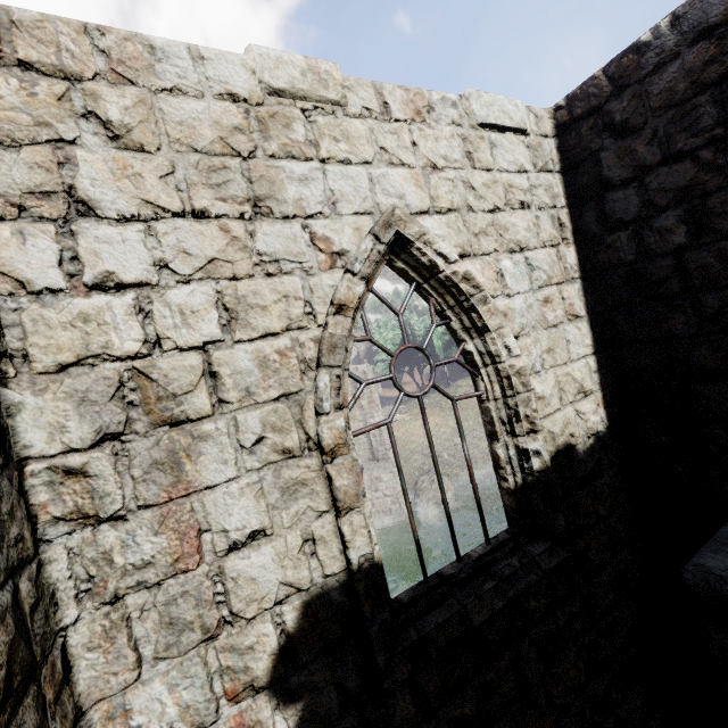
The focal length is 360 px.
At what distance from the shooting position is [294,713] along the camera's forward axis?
2.22 meters

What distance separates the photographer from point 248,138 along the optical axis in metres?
2.53

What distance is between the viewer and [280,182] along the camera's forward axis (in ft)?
8.51

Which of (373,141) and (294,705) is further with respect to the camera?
(373,141)

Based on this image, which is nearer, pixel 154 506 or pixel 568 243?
pixel 154 506

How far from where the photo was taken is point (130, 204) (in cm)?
214

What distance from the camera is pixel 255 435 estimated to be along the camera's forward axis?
2312 millimetres

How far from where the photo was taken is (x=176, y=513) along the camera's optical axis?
2.07m

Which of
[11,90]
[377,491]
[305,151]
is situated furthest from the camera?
[377,491]

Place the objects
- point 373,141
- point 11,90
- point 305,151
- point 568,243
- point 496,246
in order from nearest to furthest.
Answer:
1. point 11,90
2. point 305,151
3. point 373,141
4. point 496,246
5. point 568,243

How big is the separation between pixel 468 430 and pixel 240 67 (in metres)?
30.7

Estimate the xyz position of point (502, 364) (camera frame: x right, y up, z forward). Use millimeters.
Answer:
(1290, -5, 3396)

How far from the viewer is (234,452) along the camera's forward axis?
2.25 metres

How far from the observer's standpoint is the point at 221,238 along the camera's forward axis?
2361 mm

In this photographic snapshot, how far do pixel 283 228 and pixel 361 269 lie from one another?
2.06 ft

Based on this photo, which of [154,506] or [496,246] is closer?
[154,506]

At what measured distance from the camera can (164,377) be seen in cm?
212

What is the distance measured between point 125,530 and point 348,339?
1.80 metres

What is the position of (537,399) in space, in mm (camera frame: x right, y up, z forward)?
(1693, -350, 3553)

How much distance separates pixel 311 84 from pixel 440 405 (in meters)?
33.3

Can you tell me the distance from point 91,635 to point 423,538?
69.4ft

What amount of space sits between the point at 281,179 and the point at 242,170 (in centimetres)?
27

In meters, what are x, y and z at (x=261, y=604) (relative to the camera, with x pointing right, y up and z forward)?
(-0.63, -1.46, 2.21)
